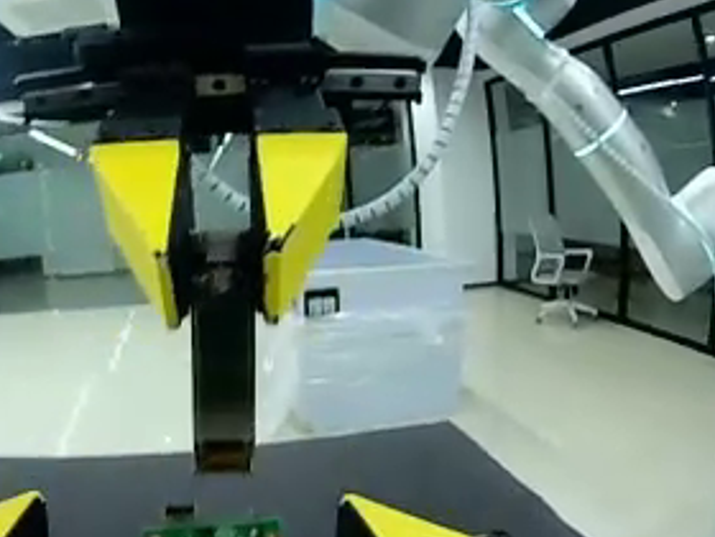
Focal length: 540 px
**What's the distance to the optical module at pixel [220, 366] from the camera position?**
0.4 feet

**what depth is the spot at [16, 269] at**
15.7 feet

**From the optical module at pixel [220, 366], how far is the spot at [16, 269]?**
19.1 feet

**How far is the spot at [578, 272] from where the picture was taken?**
15.3 feet

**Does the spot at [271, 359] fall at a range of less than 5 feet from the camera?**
nope

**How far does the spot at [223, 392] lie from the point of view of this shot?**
0.4 feet

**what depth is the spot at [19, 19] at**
9.7 feet

